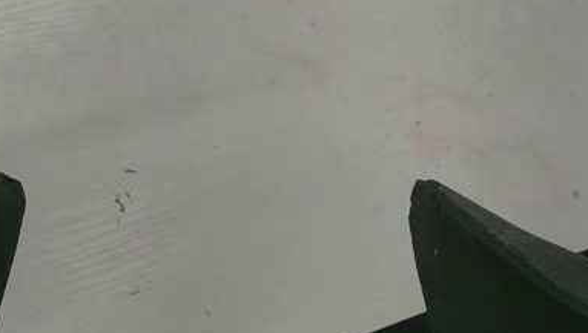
Query: i need the depth for the spot at (576,135)
Result: 42.2 cm
Query: Please determine whether the spot at (109,137) is closer to the camera than the spot at (567,158).
Result: yes
Query: Length of the straight line joining the spot at (567,158) and the spot at (109,137)?
Result: 27.8 cm
Query: Distance of the spot at (416,39) from the lens?
Result: 36.8 cm
Query: Report the depth value at the spot at (206,235).
Result: 33.3 cm
